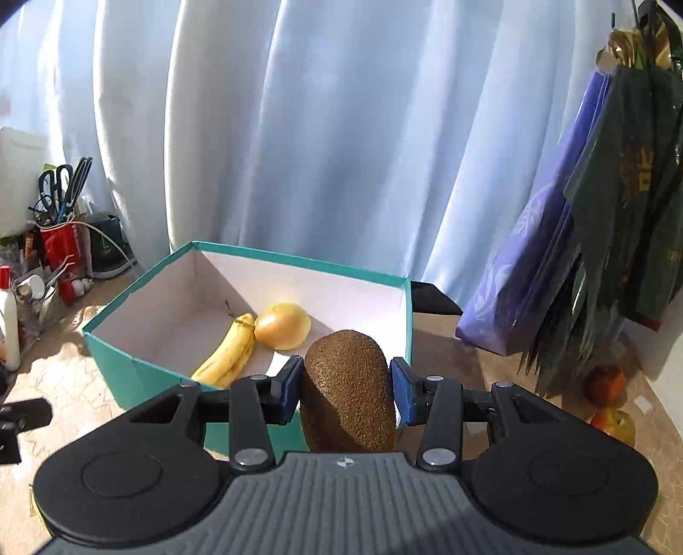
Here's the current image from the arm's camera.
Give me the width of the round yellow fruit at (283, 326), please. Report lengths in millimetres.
60
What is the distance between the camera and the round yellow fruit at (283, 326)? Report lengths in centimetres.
36.0
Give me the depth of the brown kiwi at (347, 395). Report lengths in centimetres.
11.6
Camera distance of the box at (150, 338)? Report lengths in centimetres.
32.6
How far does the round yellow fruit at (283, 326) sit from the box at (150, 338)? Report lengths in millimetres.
165
